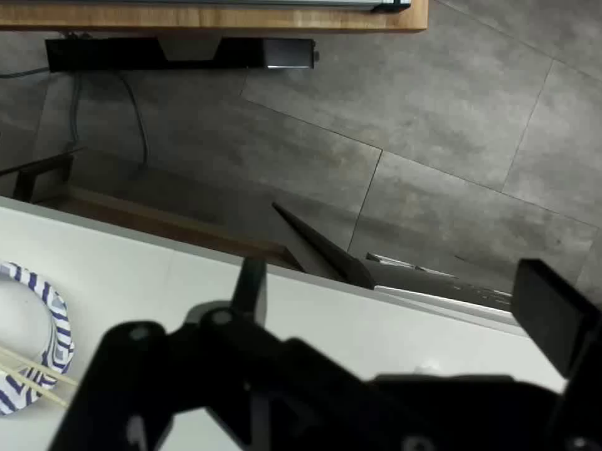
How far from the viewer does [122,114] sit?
129.7cm

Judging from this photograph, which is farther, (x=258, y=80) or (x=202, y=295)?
(x=258, y=80)

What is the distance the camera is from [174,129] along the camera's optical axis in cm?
134.2

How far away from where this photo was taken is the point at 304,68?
1.390 meters

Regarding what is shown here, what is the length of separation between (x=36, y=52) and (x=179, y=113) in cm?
38.3

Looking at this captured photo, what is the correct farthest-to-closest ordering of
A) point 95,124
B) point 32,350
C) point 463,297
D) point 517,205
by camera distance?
point 517,205, point 95,124, point 463,297, point 32,350

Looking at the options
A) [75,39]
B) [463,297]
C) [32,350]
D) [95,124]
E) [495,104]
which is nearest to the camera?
[32,350]

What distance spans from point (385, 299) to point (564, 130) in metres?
1.472

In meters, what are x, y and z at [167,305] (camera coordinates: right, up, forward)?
(-0.141, -0.085, 0.484)

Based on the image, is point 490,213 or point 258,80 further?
point 490,213

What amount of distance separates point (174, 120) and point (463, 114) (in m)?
0.950

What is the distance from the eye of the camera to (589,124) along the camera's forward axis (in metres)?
1.696

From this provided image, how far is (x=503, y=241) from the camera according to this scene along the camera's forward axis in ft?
5.681

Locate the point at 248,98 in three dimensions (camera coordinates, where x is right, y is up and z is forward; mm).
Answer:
(-156, 381, 1373)

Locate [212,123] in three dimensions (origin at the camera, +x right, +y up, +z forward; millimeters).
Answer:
(-263, 302, 1365)

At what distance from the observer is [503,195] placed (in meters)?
1.681

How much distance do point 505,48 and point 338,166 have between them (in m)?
0.696

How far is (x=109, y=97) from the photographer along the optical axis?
4.196 feet

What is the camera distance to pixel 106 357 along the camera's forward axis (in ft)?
0.323

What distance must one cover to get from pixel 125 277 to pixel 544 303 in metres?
0.415

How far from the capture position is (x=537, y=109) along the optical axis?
1629 mm

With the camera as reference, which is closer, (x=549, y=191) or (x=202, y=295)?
(x=202, y=295)

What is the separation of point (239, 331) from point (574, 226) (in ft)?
6.591
